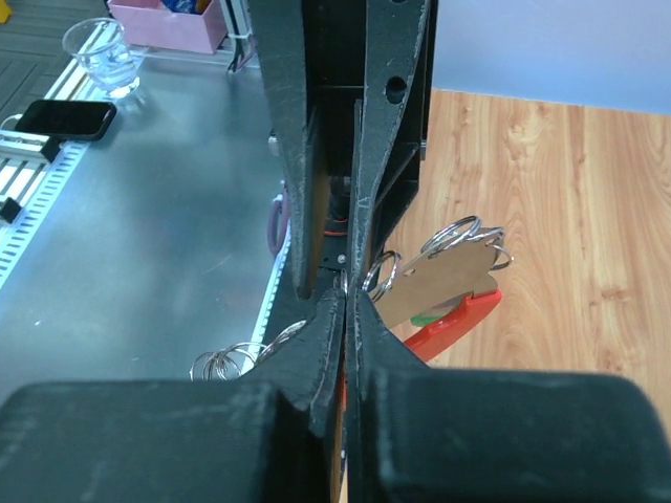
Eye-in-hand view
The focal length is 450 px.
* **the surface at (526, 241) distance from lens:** 572 millimetres
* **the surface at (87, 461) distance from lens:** 31 millimetres
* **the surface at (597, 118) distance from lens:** 670 millimetres
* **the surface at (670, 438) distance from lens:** 450 millimetres
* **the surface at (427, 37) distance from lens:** 161 millimetres
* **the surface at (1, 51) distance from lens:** 2174 millimetres
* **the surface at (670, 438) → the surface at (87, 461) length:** 581 millimetres
